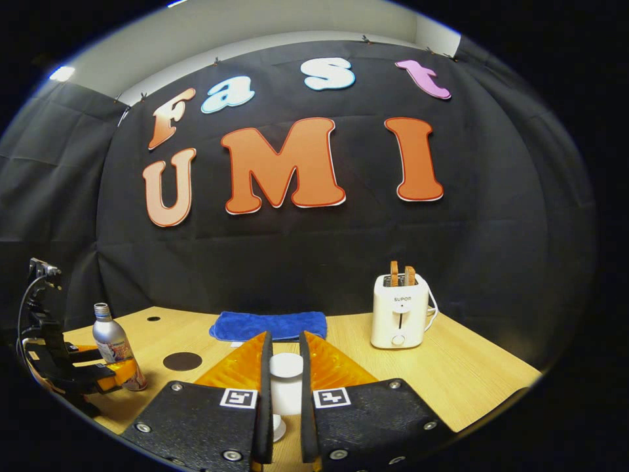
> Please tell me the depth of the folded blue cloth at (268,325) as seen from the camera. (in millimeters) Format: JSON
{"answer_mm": 536}
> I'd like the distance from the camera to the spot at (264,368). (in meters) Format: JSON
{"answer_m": 0.089}
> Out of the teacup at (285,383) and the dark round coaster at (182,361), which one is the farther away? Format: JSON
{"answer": "dark round coaster"}
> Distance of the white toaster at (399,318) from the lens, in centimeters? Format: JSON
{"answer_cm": 36.4}
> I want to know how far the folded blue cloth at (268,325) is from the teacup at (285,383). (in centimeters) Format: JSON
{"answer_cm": 51.0}
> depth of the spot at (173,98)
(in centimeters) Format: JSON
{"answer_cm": 67.3}
